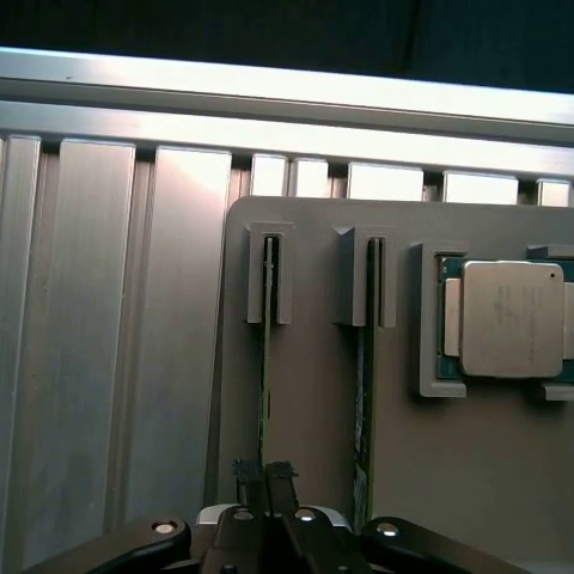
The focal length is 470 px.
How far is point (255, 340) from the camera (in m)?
0.187
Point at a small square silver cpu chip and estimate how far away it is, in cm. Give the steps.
Location: (511, 335)
Edge pixels: (512, 261), (512, 377)
Size in the image = 377 - 261 = 116 px
True size: about 4.2 cm
Distance from the camera = focal length * true size / size in the image = 470 * 4.2 / 116 = 17.0 cm
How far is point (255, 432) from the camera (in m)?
0.185
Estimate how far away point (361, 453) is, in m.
0.169
